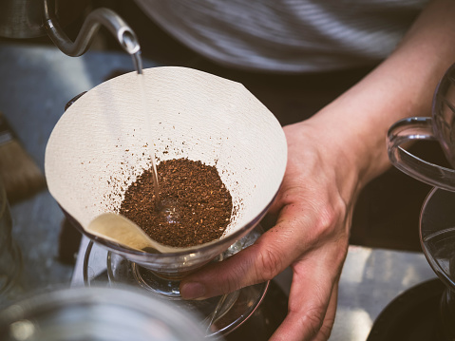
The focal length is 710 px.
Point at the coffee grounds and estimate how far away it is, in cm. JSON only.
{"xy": [180, 203], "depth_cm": 35.3}
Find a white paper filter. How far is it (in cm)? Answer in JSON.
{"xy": [172, 132], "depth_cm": 37.1}
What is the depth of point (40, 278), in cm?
45.5
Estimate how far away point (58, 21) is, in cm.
32.9
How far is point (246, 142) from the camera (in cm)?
35.3
